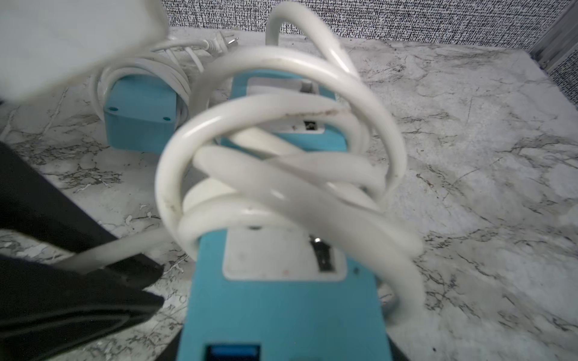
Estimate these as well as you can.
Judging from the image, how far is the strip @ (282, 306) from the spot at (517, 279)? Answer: 24 cm
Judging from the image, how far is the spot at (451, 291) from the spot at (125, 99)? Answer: 32 cm
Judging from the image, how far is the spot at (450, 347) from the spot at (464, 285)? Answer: 5 cm
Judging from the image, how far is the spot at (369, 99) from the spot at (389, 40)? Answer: 40 cm
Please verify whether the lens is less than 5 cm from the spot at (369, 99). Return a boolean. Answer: False
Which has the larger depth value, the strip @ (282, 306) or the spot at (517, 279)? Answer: The spot at (517, 279)
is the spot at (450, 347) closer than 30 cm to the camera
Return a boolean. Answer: True
